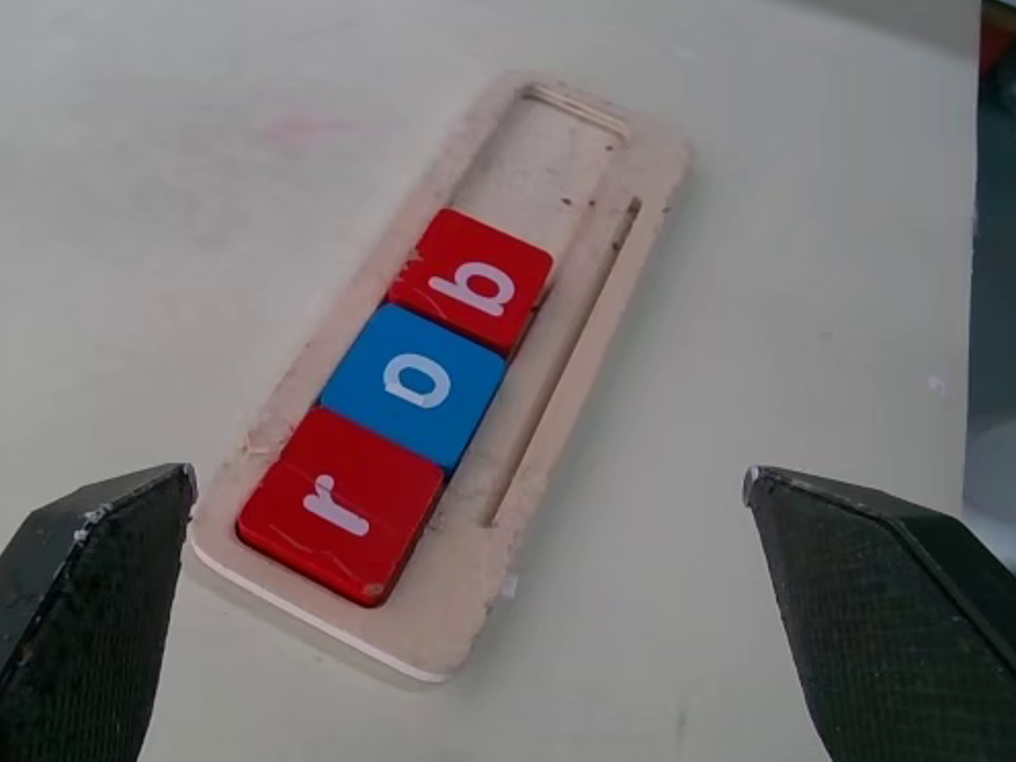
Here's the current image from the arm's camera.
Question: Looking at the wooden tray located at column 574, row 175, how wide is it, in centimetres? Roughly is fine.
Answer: 6 centimetres

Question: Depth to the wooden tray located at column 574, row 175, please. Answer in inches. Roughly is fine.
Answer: It's about 8 inches away.

